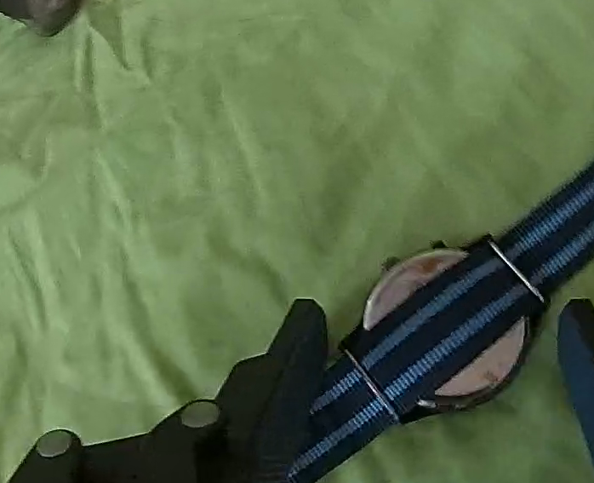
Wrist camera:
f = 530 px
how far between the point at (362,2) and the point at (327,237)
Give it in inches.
About 3.3 inches.
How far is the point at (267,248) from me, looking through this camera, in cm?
About 14.0 centimetres.
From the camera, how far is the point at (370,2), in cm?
About 16.2 centimetres.
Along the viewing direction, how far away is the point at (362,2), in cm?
About 16.3 centimetres.
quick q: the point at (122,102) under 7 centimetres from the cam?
No.
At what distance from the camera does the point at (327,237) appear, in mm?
About 137 millimetres.
